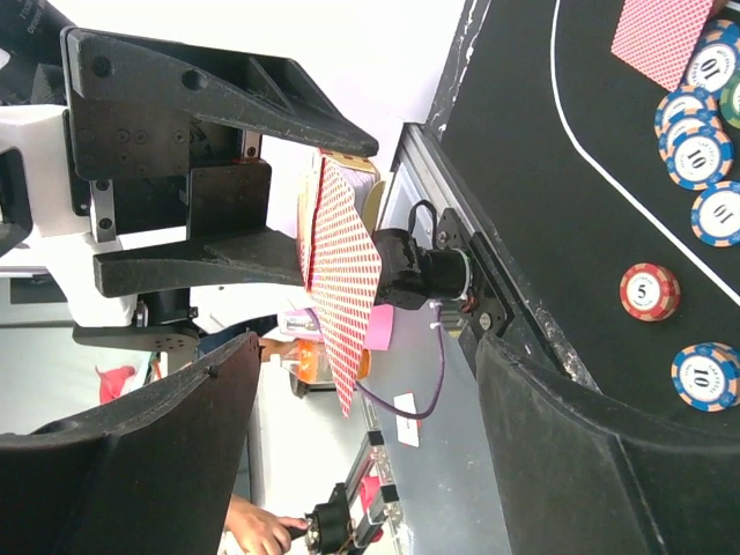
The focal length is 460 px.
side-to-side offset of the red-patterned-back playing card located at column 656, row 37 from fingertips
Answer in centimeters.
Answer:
About 19.9 centimeters right, I think.
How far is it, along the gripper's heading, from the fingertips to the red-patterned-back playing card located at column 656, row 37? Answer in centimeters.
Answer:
24.9 centimeters in the pointing direction.
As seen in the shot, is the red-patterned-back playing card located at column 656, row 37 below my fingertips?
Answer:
No.
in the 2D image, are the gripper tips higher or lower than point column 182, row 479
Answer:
The gripper tips are higher in the 2D image.
